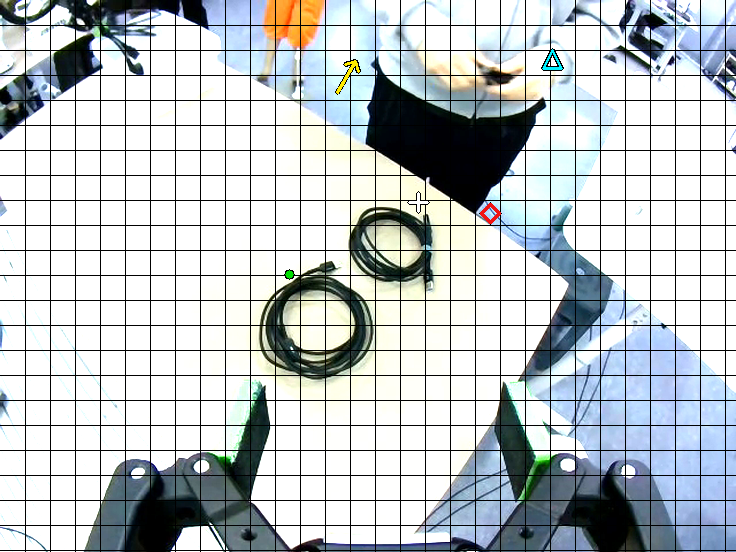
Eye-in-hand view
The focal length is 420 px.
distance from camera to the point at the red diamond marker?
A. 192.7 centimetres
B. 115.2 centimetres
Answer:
A
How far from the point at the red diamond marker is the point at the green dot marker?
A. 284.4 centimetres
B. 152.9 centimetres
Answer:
B
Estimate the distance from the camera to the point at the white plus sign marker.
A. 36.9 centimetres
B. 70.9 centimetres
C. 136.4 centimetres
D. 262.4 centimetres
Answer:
B
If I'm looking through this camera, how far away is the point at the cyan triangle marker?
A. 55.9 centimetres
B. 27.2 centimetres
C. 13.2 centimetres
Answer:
A
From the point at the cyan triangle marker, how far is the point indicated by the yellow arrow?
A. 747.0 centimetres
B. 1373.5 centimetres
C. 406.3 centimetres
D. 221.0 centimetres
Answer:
D
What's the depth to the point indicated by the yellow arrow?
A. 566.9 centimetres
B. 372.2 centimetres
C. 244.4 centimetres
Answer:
C
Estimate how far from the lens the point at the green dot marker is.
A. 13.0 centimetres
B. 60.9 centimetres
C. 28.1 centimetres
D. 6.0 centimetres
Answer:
B
